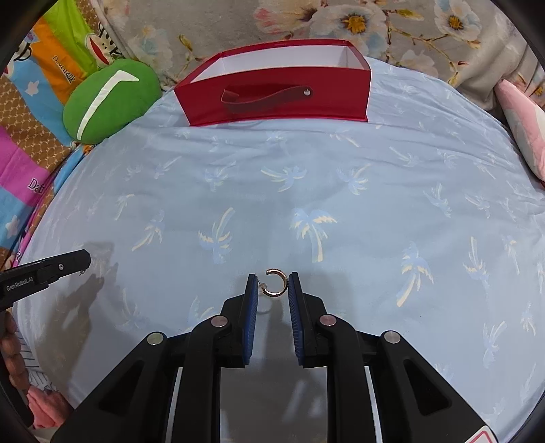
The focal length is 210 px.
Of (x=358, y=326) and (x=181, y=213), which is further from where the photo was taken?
(x=181, y=213)

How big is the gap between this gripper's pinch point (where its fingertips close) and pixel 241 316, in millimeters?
50

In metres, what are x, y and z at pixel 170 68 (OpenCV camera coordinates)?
(-0.342, -0.530, 0.481)

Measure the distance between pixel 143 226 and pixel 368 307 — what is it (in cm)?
24.8

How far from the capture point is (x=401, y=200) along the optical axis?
0.192m

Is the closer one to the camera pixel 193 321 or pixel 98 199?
pixel 193 321

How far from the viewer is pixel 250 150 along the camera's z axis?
26.7 centimetres

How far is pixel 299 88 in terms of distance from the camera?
26.1 centimetres

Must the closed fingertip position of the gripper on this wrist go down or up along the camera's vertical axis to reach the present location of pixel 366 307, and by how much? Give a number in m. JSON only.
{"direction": "down", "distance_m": 0.023}

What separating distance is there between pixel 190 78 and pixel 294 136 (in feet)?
0.855

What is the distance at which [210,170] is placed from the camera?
0.836 ft

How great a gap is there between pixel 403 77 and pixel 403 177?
386 millimetres

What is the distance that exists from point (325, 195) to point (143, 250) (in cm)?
20.1

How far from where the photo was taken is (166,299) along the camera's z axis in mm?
163

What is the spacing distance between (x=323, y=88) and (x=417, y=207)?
21.3 cm

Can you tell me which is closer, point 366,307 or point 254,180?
point 366,307

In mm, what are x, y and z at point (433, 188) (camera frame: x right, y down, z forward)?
(191, -48, 196)

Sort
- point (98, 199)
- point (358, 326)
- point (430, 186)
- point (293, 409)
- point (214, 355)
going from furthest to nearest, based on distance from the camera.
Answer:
point (98, 199) → point (430, 186) → point (358, 326) → point (293, 409) → point (214, 355)

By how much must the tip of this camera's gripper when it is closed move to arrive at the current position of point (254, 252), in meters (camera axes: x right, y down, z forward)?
(-0.017, -0.017, 0.051)

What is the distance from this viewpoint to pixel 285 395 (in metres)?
0.112

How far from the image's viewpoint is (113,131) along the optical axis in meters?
0.467

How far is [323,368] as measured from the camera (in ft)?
0.392

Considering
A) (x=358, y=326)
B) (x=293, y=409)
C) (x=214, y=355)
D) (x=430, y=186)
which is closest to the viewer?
(x=214, y=355)

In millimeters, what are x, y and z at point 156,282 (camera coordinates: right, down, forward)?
(-111, 50, 174)

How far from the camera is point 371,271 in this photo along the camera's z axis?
6.14 inches

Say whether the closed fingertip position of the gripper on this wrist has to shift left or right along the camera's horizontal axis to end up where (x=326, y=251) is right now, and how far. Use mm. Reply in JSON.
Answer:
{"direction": "right", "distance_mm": 42}

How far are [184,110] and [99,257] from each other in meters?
0.288
